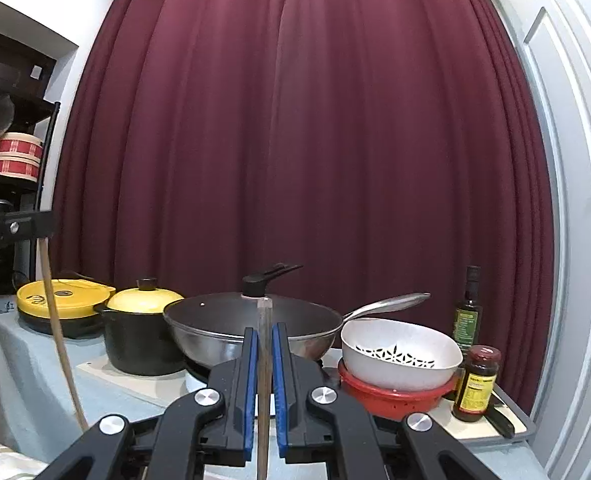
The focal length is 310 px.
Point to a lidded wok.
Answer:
(250,323)

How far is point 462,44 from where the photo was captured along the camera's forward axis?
712 millimetres

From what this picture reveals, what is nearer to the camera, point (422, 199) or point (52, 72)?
point (422, 199)

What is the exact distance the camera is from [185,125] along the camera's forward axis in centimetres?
100.5

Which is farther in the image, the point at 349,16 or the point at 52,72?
the point at 52,72

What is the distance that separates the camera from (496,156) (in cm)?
65.5

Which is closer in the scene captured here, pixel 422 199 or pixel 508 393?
pixel 508 393

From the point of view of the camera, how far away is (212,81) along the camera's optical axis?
944 mm

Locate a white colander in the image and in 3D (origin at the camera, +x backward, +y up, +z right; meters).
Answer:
(401, 352), at (-0.586, -0.232, 0.227)

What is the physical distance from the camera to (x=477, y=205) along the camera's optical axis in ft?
2.512

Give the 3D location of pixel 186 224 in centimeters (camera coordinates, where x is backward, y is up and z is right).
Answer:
(-98.2, 5.4, -36.5)

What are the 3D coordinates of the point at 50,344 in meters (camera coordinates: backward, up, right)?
(-0.533, -0.247, -0.589)

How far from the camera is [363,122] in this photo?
872mm

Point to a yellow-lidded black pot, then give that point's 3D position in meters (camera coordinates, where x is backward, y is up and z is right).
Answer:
[144,332], at (-0.548, -0.188, -0.305)

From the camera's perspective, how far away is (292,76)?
880 mm

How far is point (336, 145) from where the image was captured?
0.861m

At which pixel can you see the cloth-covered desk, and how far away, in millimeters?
(25, 373), 463 millimeters

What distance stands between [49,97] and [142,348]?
132.4cm

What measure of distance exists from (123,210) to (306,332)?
35.55 inches

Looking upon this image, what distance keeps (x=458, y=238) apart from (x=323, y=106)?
1.808 feet

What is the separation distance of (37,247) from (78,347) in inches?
22.99
